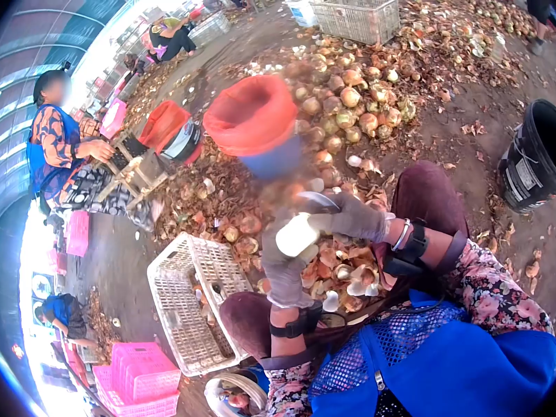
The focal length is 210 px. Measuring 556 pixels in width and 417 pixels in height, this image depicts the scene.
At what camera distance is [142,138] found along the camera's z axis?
1040mm

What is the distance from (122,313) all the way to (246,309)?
1.78m

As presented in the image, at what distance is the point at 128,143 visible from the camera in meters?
0.78

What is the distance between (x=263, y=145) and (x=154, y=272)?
768 millimetres

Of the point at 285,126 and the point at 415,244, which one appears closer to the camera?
the point at 415,244

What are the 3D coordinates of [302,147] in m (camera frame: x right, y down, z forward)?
(0.101, -0.251, 0.852)

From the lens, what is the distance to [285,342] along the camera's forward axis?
32.8cm

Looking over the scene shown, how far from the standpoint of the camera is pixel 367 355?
228 millimetres

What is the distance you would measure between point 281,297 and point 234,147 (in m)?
0.54

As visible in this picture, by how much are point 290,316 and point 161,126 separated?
3.647ft

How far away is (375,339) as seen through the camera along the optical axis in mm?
244

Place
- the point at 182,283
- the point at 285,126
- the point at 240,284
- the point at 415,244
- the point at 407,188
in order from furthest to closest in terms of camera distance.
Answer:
the point at 182,283 > the point at 240,284 > the point at 285,126 > the point at 407,188 > the point at 415,244

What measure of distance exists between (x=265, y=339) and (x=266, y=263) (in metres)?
0.19

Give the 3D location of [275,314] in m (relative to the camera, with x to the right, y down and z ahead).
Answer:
(-0.005, 0.182, 0.336)

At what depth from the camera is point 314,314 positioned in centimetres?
36.8

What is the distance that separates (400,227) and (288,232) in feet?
0.58

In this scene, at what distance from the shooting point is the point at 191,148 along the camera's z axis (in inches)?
47.34

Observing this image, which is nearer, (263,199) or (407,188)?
(407,188)

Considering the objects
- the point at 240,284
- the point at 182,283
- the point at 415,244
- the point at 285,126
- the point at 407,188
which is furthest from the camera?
the point at 182,283

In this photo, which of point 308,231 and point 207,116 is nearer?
point 308,231

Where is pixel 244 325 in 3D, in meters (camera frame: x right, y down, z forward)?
(-0.070, 0.242, 0.388)

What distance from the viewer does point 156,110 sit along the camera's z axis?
1.06 meters

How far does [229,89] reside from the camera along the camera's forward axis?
76.1 centimetres
